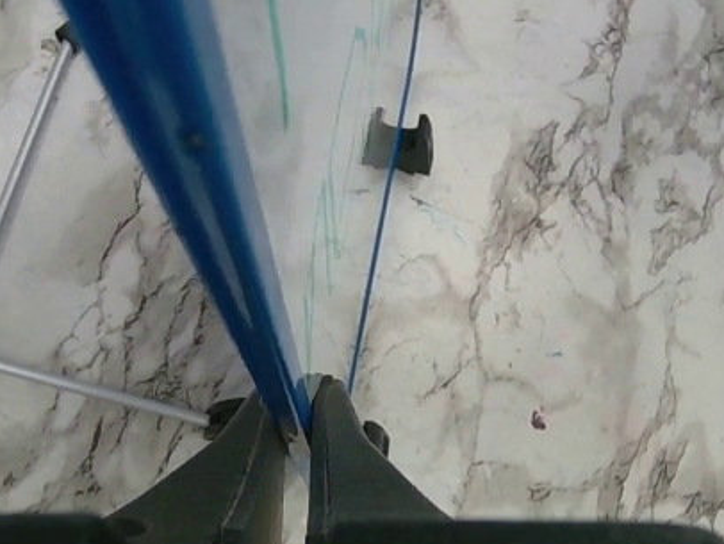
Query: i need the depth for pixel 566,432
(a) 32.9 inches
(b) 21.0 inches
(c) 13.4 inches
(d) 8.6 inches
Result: c
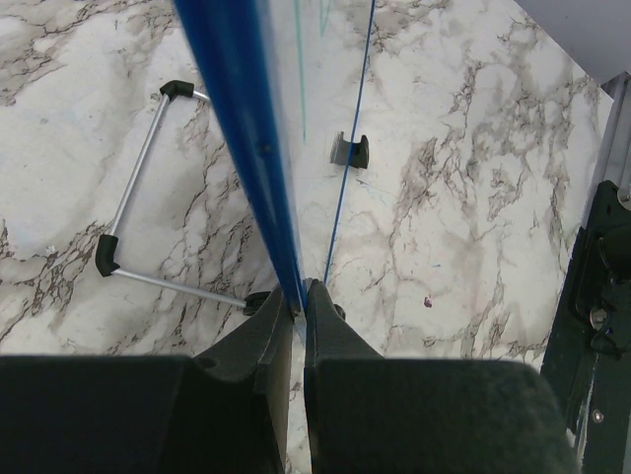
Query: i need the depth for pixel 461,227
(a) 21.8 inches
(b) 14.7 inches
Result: b
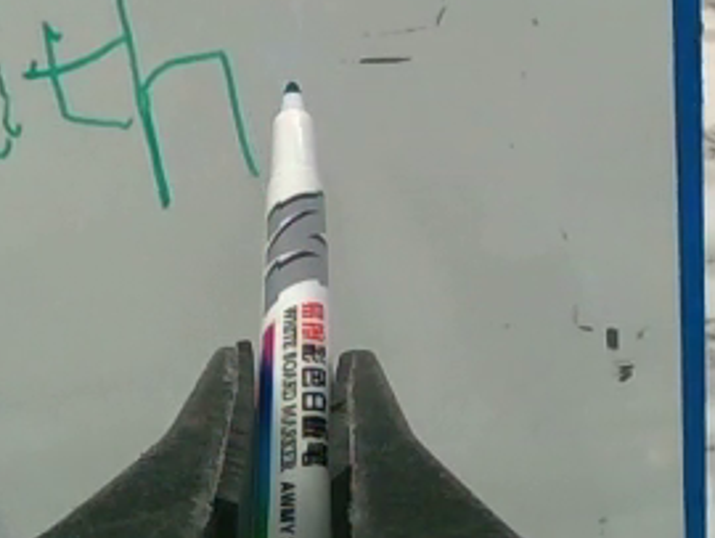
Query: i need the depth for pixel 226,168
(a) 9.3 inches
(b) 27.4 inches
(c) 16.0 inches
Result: a
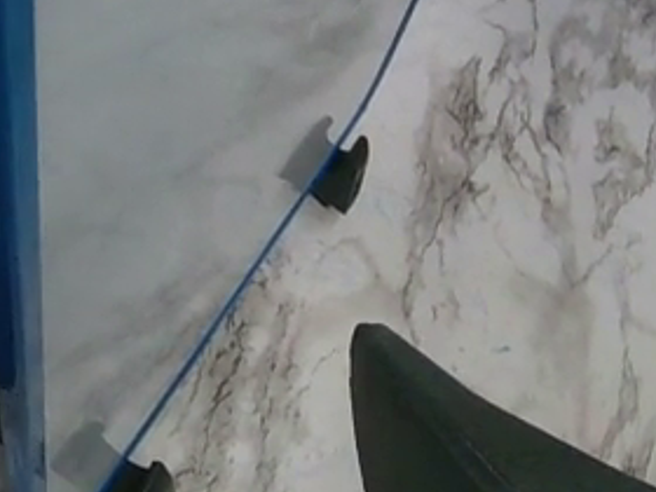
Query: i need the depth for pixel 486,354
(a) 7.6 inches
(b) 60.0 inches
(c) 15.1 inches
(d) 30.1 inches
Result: c
